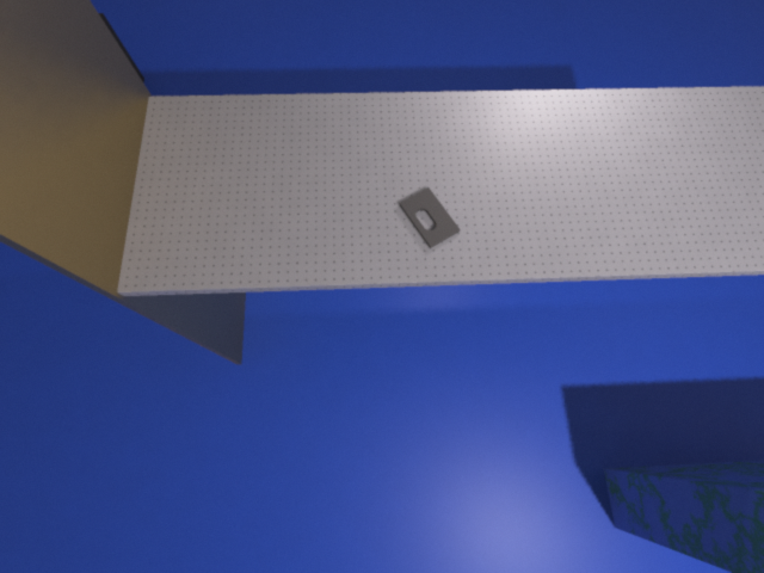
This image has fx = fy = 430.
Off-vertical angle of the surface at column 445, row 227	90°
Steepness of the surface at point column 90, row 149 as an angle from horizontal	90°
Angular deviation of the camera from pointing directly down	19°
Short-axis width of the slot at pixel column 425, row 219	0.030 m
